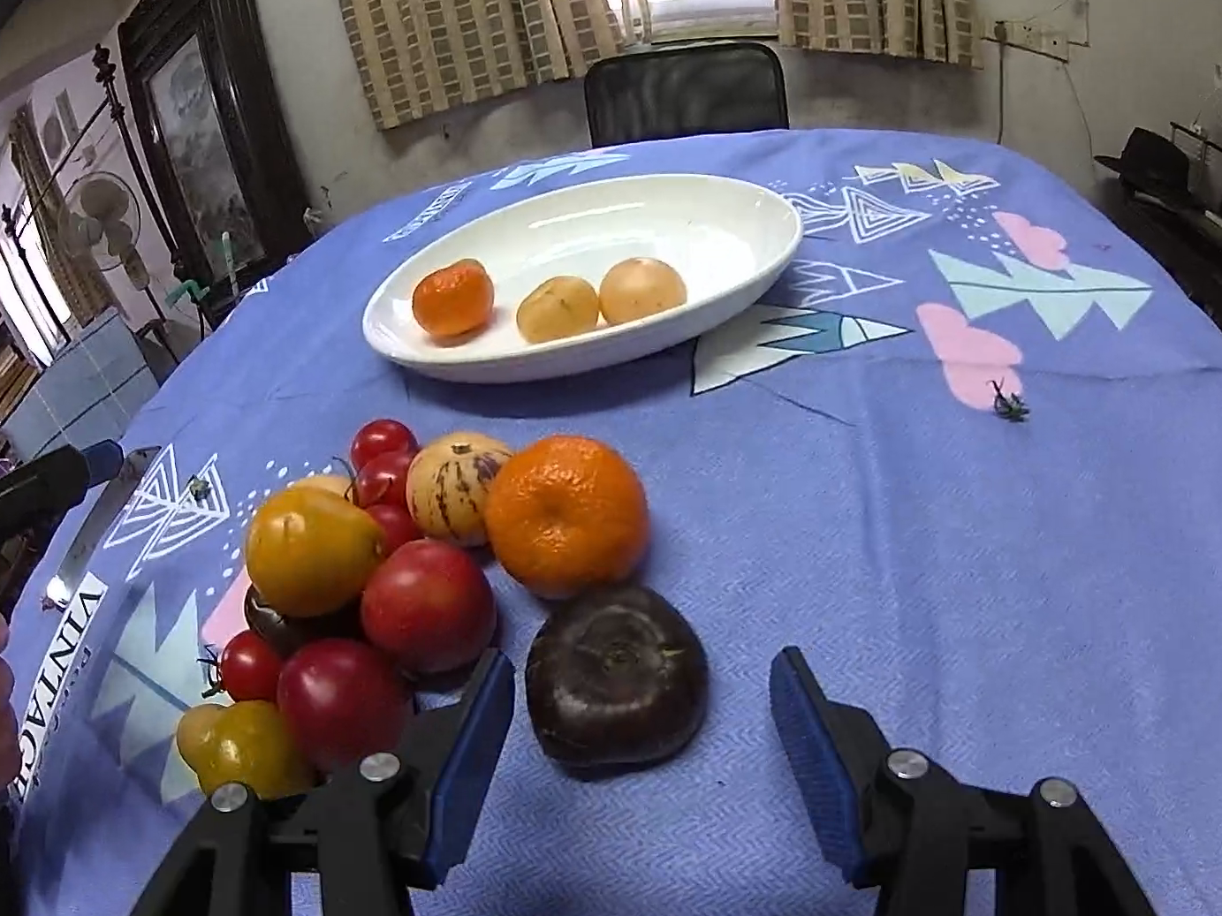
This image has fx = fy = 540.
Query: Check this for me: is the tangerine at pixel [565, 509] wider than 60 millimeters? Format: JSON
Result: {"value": false}
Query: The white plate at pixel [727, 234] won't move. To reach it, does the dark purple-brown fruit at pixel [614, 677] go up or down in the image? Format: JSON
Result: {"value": "up"}
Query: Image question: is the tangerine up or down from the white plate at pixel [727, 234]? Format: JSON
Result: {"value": "down"}
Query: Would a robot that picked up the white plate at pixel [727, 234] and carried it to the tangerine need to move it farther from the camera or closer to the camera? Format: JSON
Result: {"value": "closer"}
